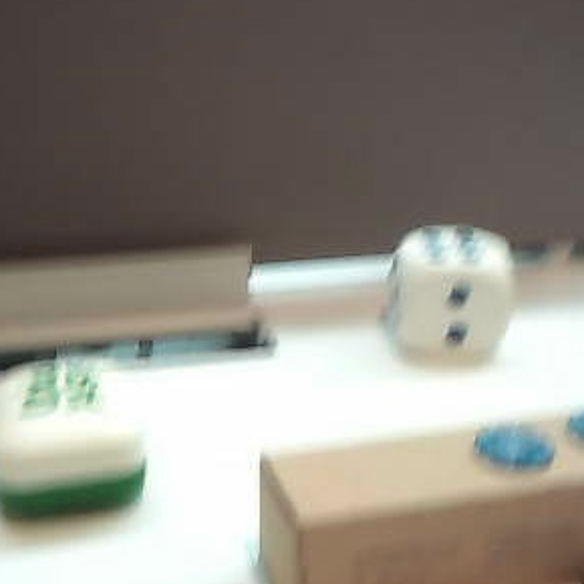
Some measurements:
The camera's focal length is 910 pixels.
(1) Does the big die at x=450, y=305 measure under 18 cm across?
Solution: yep
(2) If someone dragged the big die to the box at x=409, y=522, would that drag bring the object closer to the camera or farther from it?
Solution: closer
(3) The big die remains still. In the picture, must the box at x=409, y=522 travel down or up to get to it?
Solution: up
